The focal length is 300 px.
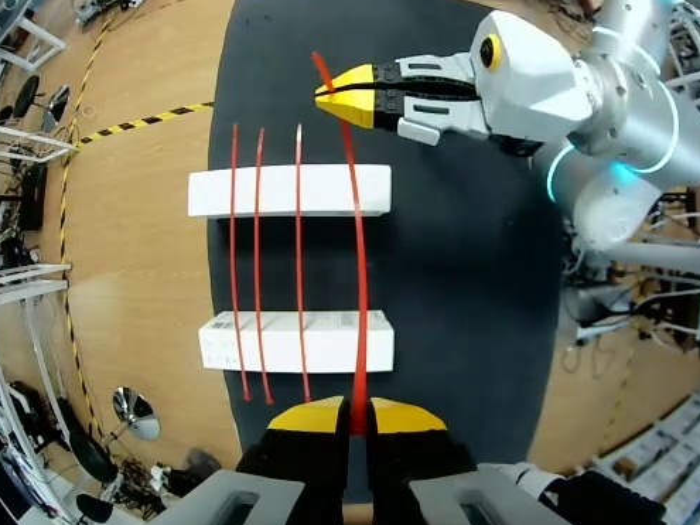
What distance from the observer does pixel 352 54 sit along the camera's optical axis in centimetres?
46.4

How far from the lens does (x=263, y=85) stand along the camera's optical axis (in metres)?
0.463

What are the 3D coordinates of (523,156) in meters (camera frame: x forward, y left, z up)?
(0.222, -0.153, 0.095)

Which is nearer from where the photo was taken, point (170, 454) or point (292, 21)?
point (292, 21)

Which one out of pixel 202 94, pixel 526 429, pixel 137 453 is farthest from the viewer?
pixel 137 453

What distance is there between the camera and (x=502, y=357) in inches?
20.72

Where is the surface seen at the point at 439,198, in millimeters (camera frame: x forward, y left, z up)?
(496, -154, 111)

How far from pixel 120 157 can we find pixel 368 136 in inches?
58.16

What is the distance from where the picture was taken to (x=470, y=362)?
0.524m

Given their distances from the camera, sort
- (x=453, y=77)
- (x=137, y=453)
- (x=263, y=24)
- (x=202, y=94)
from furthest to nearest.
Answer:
1. (x=137, y=453)
2. (x=202, y=94)
3. (x=263, y=24)
4. (x=453, y=77)

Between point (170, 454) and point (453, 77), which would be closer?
point (453, 77)

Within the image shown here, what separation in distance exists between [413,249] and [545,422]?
1.766 metres

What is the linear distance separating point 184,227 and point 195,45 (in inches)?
39.91

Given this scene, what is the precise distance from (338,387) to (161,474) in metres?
1.820

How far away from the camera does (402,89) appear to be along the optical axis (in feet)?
0.672

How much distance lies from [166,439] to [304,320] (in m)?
1.696

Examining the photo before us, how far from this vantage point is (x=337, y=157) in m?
0.483

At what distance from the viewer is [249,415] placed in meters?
0.510

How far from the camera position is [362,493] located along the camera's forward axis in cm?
54.1

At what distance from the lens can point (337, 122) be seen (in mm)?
477

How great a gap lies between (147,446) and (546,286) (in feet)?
7.279

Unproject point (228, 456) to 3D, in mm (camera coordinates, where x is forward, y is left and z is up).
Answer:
(1356, 712, -1104)

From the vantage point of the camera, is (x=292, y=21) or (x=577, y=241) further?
(x=577, y=241)
